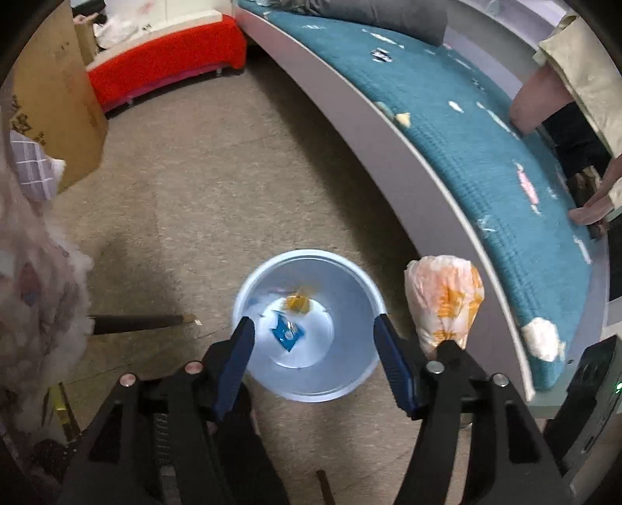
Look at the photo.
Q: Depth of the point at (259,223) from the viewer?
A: approx. 68.9 cm
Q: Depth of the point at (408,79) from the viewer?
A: approx. 41.6 cm
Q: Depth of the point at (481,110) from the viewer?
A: approx. 46.5 cm
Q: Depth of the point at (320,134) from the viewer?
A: approx. 85.7 cm
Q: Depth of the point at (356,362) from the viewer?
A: approx. 40.2 cm
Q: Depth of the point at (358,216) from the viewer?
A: approx. 75.5 cm
